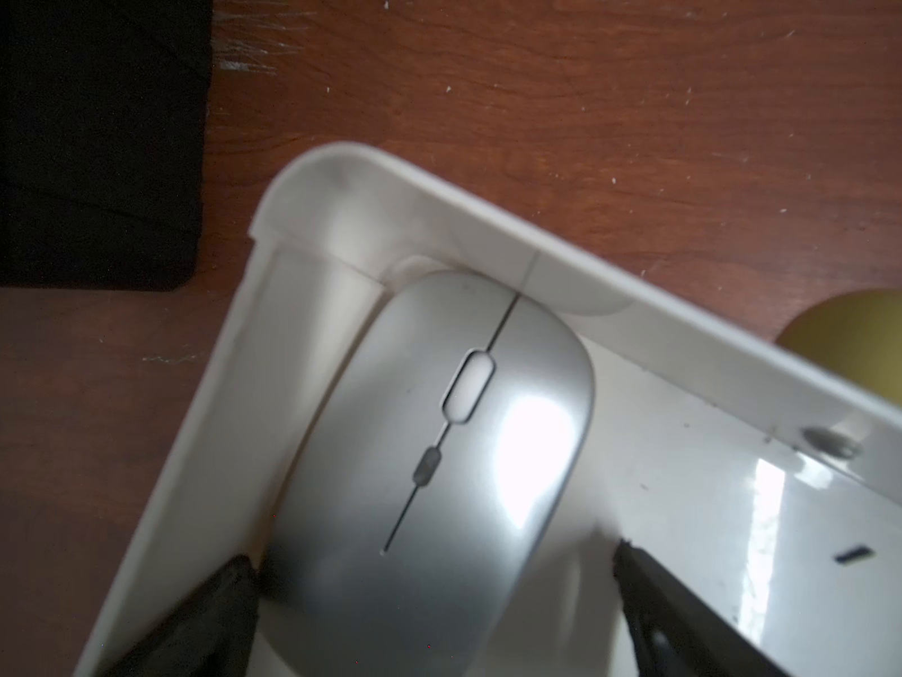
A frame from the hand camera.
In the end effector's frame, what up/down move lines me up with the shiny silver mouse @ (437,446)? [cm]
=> It's 2.4 cm up in the gripper's frame.
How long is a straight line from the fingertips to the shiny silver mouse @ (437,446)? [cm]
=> 2.7 cm, roughly.
